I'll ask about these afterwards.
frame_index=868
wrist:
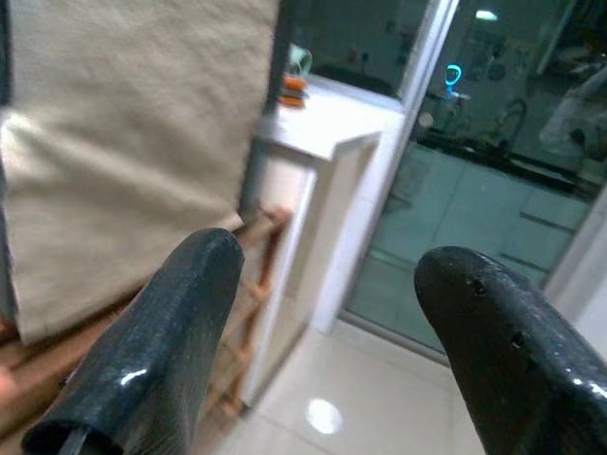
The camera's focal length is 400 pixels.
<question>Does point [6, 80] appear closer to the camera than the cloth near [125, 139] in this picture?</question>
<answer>yep</answer>
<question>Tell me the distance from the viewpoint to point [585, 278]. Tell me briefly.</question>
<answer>Depth: 104.3 centimetres.</answer>
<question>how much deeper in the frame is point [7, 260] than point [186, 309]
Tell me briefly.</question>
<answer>Looks like 21.4 centimetres.</answer>
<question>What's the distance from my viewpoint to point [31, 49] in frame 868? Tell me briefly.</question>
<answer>Roughly 24.0 centimetres.</answer>
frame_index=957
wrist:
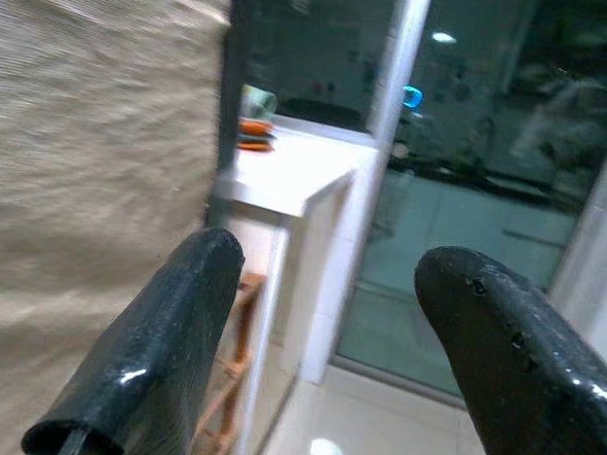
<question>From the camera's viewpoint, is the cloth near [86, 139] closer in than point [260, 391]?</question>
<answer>yep</answer>
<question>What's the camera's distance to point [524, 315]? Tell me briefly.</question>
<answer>About 6.4 centimetres from the camera.</answer>
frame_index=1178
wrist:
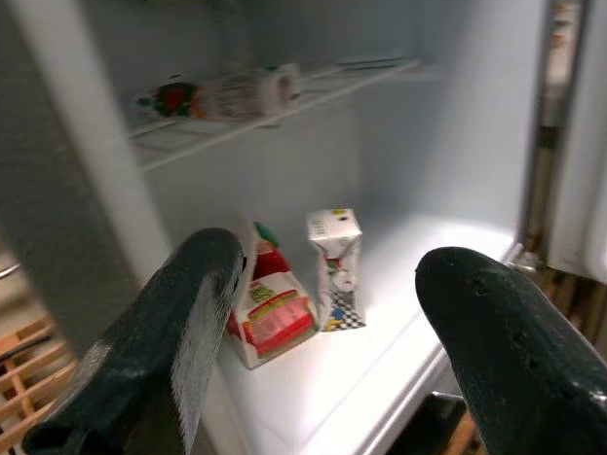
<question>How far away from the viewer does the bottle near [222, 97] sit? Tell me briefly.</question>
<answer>About 31.1 centimetres.</answer>
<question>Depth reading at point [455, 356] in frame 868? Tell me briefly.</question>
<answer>Roughly 8.4 centimetres.</answer>
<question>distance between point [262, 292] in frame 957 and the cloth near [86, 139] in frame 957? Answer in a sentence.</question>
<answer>It comes to 47.8 centimetres.</answer>
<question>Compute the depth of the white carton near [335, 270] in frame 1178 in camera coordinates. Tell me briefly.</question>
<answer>34.7 centimetres from the camera.</answer>
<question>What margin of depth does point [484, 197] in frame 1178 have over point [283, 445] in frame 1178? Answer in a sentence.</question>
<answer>I'd say 16.8 centimetres.</answer>
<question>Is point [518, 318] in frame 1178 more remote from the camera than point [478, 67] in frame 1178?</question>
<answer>nope</answer>
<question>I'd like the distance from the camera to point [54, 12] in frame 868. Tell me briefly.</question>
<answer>About 23.7 centimetres.</answer>
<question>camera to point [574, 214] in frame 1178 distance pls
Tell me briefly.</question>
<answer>Somewhere near 40.3 centimetres.</answer>
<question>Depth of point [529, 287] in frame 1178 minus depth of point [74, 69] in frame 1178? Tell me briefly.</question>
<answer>Approximately -4.8 centimetres.</answer>
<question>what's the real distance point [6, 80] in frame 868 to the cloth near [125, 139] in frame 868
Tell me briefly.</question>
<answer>Around 8.3 centimetres.</answer>
